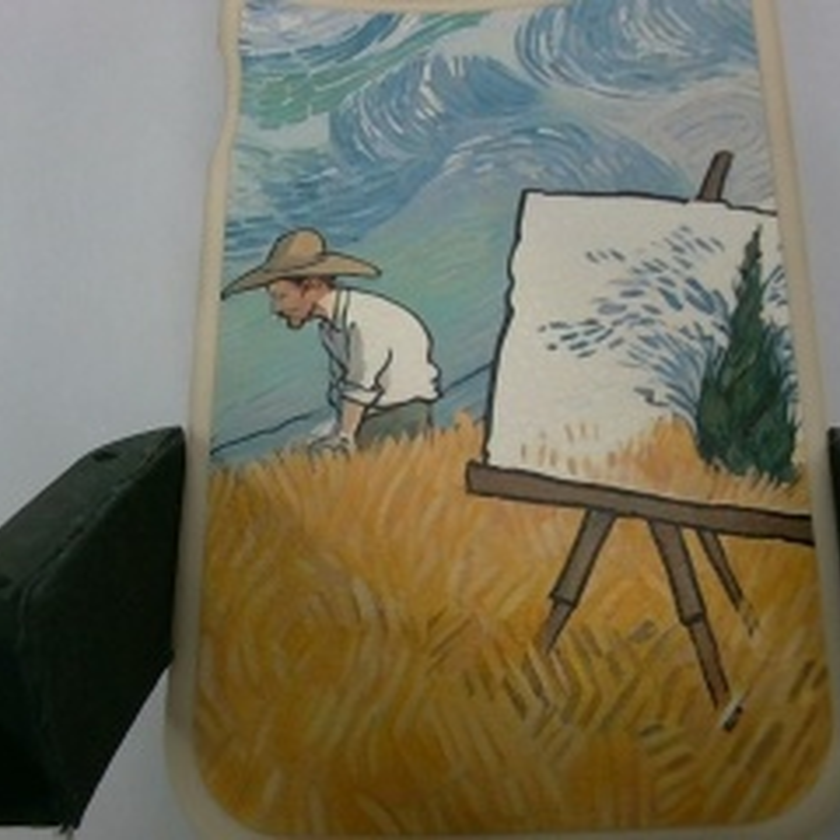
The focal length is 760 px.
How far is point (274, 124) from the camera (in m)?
0.095
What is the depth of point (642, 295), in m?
0.086
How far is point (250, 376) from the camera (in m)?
0.087
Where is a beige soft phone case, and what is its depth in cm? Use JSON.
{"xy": [512, 631], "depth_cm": 8.1}
